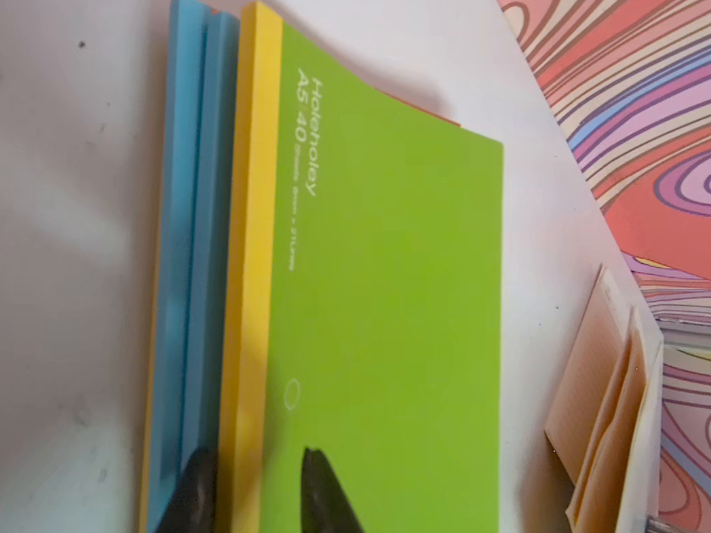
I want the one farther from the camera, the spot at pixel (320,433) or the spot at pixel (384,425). the spot at pixel (384,425)
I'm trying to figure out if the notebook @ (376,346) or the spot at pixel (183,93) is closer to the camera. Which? the spot at pixel (183,93)
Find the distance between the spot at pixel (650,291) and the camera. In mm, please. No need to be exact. roughly 774 millimeters
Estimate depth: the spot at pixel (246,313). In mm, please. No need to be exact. roughly 96 millimeters
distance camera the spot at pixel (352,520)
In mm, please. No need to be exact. roughly 80 millimeters
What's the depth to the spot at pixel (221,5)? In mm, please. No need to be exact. roughly 117 millimeters
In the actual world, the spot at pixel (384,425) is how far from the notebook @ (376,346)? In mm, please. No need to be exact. roughly 23 millimeters
